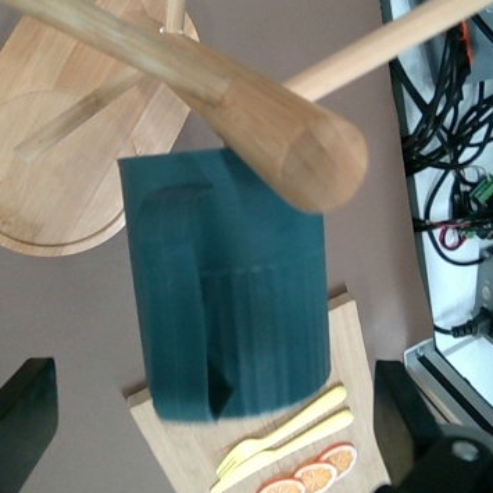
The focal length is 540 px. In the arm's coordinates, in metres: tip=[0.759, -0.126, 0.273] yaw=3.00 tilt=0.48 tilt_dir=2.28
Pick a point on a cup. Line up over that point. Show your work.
Cup: at (228, 286)
Where the gripper would land: (201, 363)
Gap right in the image ≈ 0.010 m
Gap up in the image ≈ 0.027 m
Image right, in the arm's axes = (cos(yaw), sin(yaw)) = (cos(3.00), sin(3.00)) = (-0.990, 0.141)
Image up, in the arm's axes = (-sin(yaw), cos(yaw)) = (-0.141, -0.990)
Move = gap right * image right + gap up * image up = 0.010 * (-0.990, 0.141) + 0.027 * (-0.141, -0.990) = (-0.014, -0.025) m
Target = tip + move = (0.759, -0.126) + (-0.014, -0.025) = (0.745, -0.151) m
Distance to move = sqrt((-0.014)^2 + (-0.025)^2) = 0.029 m
Lined up before the move (within 0.02 m)? 0.029 >= 0.02, so no
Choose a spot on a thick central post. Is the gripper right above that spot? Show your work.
Thick central post: at (272, 120)
Where the gripper would land: (201, 363)
Gap right in the image ≈ 0.018 m
Gap up in the image ≈ 0.084 m
Image right, in the arm's axes = (cos(yaw), sin(yaw)) = (cos(3.00), sin(3.00)) = (-0.990, 0.141)
Image up, in the arm's axes = (-sin(yaw), cos(yaw)) = (-0.141, -0.990)
Move = gap right * image right + gap up * image up = 0.018 * (-0.990, 0.141) + 0.084 * (-0.141, -0.990) = (-0.030, -0.081) m
Target = tip + move = (0.759, -0.126) + (-0.030, -0.081) = (0.729, -0.207) m
Distance to move = sqrt((-0.030)^2 + (-0.081)^2) = 0.086 m
Lined up (within 0.02 m)? 0.086 >= 0.02, so no
